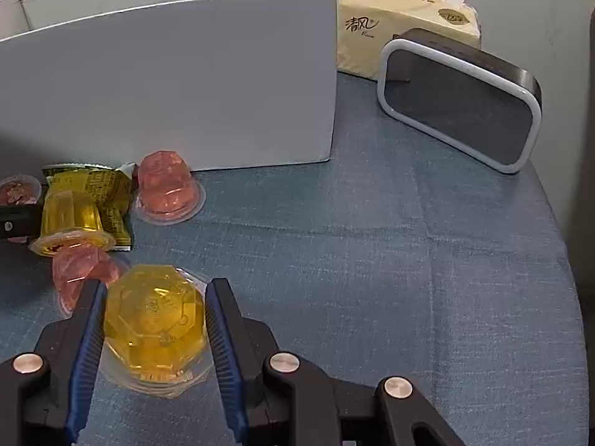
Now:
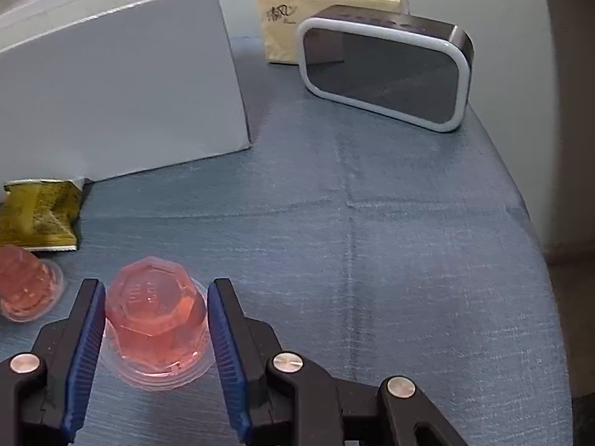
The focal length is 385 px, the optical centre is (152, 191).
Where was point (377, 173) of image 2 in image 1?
[450, 206]
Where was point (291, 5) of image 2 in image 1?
[373, 19]
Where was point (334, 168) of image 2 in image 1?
[411, 195]
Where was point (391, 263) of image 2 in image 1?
[464, 299]
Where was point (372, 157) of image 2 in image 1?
[445, 190]
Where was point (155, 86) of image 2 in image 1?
[253, 84]
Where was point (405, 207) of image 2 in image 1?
[475, 244]
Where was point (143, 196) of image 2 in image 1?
[219, 199]
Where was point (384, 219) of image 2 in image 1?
[458, 254]
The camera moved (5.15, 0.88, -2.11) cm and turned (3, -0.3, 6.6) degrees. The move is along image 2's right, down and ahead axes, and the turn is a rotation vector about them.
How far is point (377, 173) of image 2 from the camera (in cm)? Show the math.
In image 1: (450, 206)
Lens distortion: too large to triangulate
Depth ≈ 21.1 cm
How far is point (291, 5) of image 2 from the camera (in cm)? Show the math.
In image 1: (373, 19)
Lens distortion: too large to triangulate
Depth ≈ 29.4 cm
